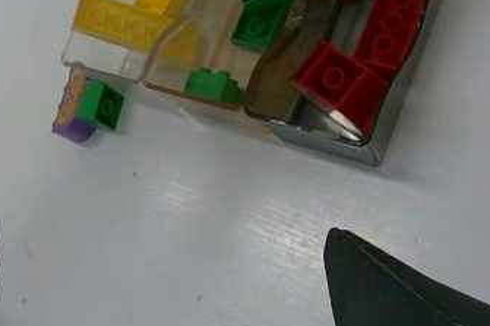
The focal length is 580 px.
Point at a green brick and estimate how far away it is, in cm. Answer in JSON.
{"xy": [101, 103], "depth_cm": 45.8}
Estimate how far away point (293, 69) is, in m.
0.39
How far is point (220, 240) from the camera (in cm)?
41.0
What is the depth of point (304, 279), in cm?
37.6
